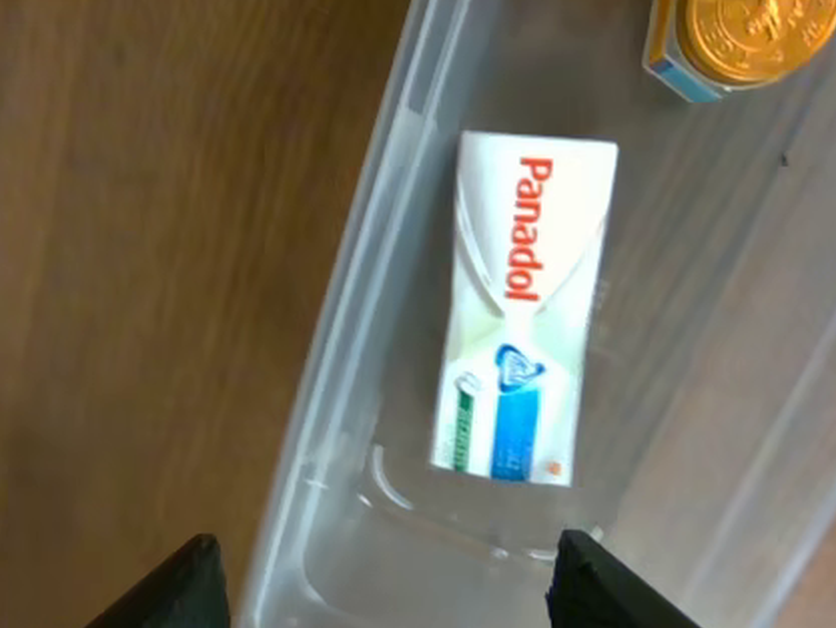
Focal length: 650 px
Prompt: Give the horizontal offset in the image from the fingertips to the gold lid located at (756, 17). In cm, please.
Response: 9.6cm right

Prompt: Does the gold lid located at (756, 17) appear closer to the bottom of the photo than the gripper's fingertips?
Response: no

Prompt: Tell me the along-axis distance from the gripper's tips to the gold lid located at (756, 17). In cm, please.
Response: 11.9cm

